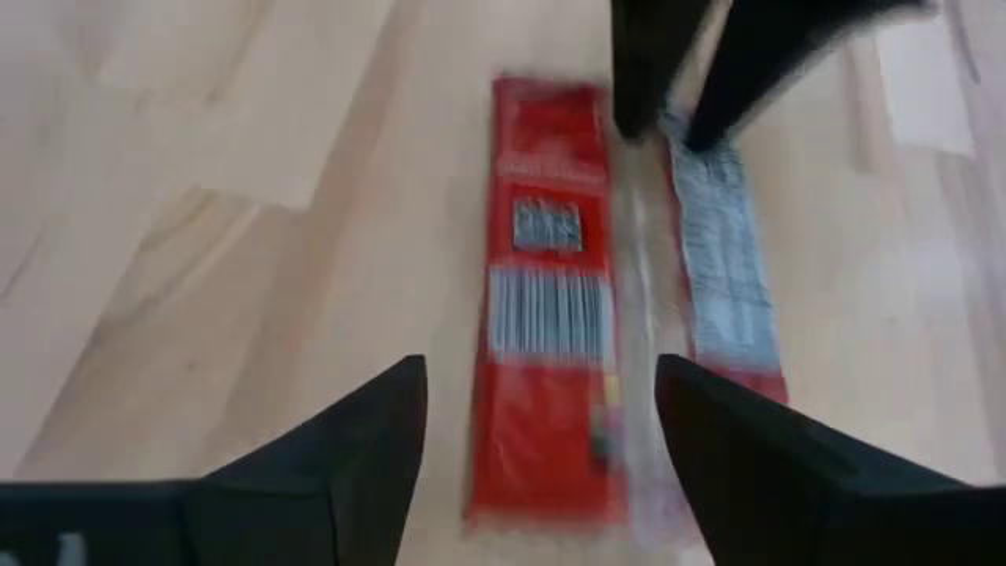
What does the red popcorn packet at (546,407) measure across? 42 mm
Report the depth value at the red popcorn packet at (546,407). 149 mm
